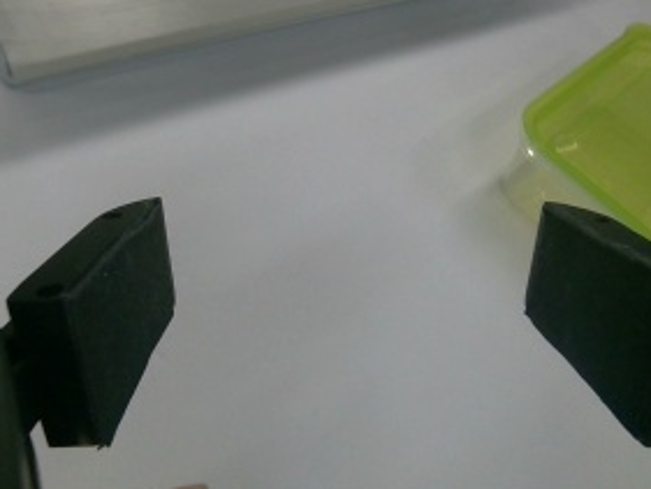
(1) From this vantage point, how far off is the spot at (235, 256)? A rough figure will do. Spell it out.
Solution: nine inches
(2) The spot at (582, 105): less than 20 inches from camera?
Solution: yes
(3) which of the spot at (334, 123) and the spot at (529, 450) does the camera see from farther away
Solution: the spot at (334, 123)
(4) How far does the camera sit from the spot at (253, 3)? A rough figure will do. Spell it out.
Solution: twelve inches
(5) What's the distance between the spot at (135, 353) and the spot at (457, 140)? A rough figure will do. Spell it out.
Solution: ten inches
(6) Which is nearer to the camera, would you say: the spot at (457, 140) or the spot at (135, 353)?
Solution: the spot at (135, 353)
